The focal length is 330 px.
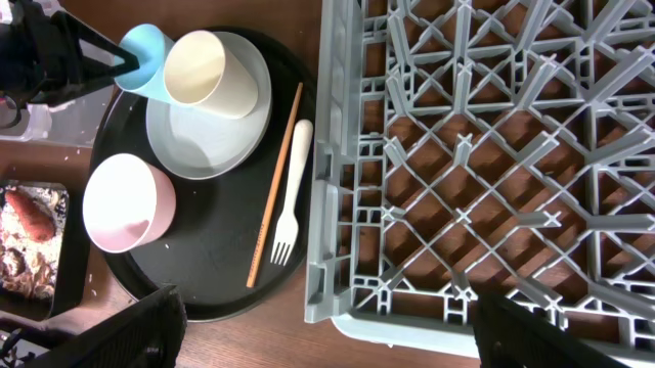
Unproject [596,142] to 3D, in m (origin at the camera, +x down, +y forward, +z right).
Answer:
(-0.035, 0.279, 0.231)

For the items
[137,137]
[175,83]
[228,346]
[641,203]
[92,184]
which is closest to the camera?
[641,203]

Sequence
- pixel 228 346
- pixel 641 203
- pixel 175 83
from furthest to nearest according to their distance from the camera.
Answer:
pixel 228 346, pixel 175 83, pixel 641 203

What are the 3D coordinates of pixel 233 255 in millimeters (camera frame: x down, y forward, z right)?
(85, 391, -107)

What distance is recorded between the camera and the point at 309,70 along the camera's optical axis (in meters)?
0.389

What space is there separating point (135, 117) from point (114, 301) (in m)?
0.258

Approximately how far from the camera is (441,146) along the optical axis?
31.3 cm

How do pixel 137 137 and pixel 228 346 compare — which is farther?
pixel 137 137

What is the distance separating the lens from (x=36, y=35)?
0.273m

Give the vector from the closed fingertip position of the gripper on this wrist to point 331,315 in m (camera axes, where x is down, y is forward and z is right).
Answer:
(0.075, 0.180, 0.006)

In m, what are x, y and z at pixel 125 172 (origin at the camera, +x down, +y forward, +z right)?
(-0.014, 0.429, -0.259)

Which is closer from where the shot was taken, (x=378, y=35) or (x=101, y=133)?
(x=378, y=35)

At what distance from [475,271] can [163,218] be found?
34.9 cm

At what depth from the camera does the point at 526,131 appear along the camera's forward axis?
300 mm

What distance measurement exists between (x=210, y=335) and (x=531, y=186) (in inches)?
15.07

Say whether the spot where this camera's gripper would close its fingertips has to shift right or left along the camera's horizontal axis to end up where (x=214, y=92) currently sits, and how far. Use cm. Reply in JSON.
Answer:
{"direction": "left", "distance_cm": 10.7}

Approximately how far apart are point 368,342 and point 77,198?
1.525 ft

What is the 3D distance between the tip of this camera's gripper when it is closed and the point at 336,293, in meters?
0.205

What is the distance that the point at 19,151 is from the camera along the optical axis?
55.8cm

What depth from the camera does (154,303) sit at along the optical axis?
81 mm

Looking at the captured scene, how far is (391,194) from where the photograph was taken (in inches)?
13.16

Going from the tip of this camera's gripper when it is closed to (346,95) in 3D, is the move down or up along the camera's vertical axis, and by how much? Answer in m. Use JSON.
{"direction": "up", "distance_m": 0.116}

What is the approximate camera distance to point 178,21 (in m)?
0.474

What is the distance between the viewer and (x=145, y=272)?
0.432 meters

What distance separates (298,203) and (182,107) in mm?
216

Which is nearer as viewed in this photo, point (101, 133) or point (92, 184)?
point (92, 184)

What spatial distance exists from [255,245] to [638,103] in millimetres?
382
